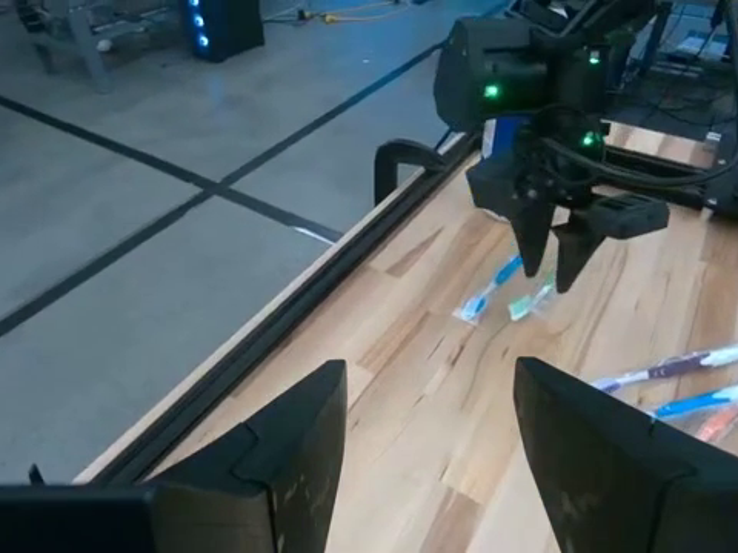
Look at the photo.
### what is distance of pixel (337, 426) to the camera
(a) 0.09 meters
(b) 0.18 meters
a

### Please give distance of pixel (172, 76) from pixel (458, 189).
(a) 3.18 meters
(b) 6.77 meters
a

### Of pixel (312, 63) and pixel (11, 129), which sits deeper in the scene?
(a) pixel (11, 129)
(b) pixel (312, 63)
b

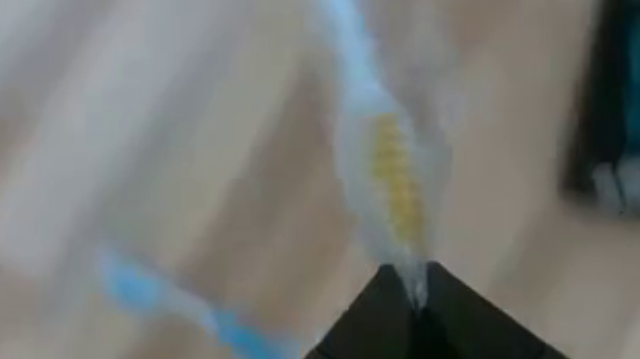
### what is distance of pixel (636, 298) to the camera
(a) 0.20 meters
(b) 0.42 meters
b

### Please give distance of pixel (144, 109) from pixel (68, 31).
(a) 0.12 meters
(b) 0.05 meters
(c) 0.08 meters
b

### Of pixel (591, 212) and pixel (144, 109), which sits deeper in the scene?
(a) pixel (144, 109)
(b) pixel (591, 212)
b

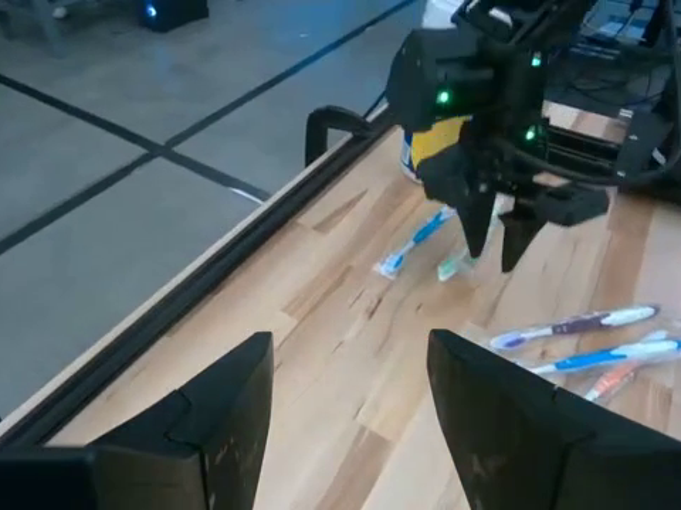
### what is distance of pixel (351, 234) to the camera
(a) 0.28 meters
(b) 0.53 meters
b

### Please give distance of pixel (182, 415) from pixel (351, 234).
(a) 0.22 meters
(b) 0.47 meters
b

### Of pixel (561, 425) and pixel (224, 213), which sits deeper in the scene?
(a) pixel (224, 213)
(b) pixel (561, 425)
a

